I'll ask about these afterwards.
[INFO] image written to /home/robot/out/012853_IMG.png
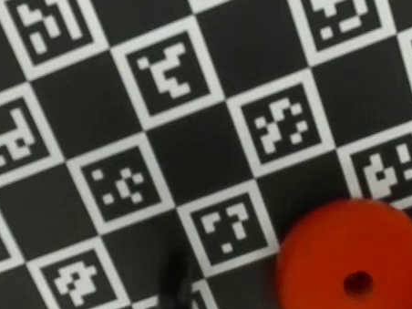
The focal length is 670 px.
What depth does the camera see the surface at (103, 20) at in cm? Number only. 14.8
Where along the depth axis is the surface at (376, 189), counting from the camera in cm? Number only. 16.1
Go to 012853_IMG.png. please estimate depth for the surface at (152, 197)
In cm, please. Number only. 16.0
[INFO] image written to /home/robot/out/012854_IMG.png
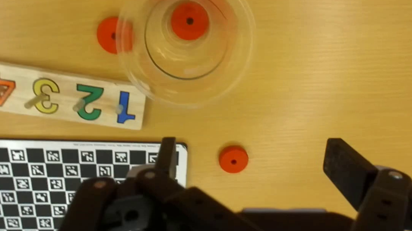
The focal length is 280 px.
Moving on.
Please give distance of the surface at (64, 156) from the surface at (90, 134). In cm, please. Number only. 4.1
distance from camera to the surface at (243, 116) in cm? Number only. 33.4
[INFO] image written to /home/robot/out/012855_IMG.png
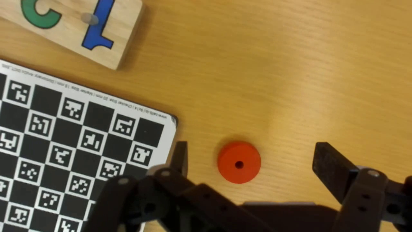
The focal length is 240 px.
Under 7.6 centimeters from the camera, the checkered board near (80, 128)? no
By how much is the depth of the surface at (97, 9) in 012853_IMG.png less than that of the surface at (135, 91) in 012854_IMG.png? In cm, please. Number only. 15.4
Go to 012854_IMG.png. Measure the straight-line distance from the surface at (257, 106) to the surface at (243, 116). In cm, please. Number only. 2.0
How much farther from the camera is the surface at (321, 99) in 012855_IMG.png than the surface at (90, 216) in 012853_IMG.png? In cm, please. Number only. 3.2
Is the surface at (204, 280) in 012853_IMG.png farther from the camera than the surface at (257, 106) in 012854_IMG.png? no
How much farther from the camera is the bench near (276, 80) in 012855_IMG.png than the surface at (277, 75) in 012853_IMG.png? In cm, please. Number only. 3.5
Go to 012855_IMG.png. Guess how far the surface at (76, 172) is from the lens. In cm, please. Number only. 19.5
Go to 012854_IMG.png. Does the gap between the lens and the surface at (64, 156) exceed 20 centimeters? yes
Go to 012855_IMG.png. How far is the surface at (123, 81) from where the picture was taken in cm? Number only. 18.4
